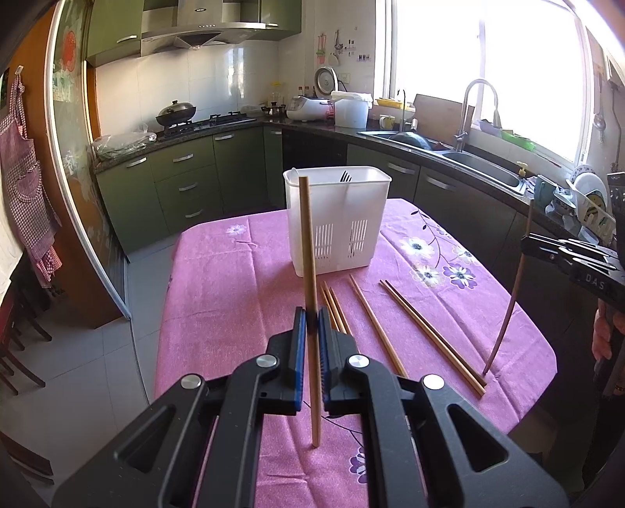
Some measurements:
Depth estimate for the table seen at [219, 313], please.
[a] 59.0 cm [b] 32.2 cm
[b] 32.2 cm
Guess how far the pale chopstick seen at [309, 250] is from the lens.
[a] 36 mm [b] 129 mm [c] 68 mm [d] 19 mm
[b] 129 mm
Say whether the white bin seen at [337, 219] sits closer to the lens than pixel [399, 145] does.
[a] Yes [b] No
[a] Yes
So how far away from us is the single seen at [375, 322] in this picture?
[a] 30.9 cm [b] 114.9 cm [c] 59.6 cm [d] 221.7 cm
[a] 30.9 cm
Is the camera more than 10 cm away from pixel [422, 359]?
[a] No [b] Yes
[b] Yes
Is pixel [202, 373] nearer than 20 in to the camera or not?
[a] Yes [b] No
[a] Yes
